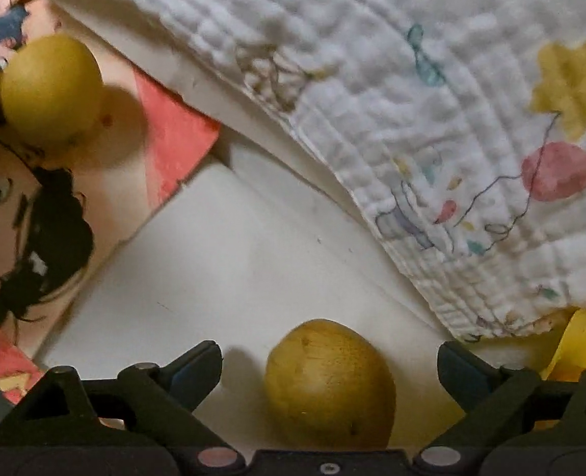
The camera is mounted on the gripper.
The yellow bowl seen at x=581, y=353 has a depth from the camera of 12.7 cm.
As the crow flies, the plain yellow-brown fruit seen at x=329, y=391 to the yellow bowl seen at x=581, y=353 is 11.4 cm.
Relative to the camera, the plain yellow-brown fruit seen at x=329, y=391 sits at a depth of 12.8 cm.
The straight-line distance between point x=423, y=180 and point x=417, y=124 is 2.1 cm.
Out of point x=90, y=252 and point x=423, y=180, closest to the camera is point x=423, y=180.
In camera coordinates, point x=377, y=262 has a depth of 20.9 cm.
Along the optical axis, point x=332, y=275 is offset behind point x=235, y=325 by 3.4 cm.
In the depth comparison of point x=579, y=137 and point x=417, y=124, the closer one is point x=579, y=137.
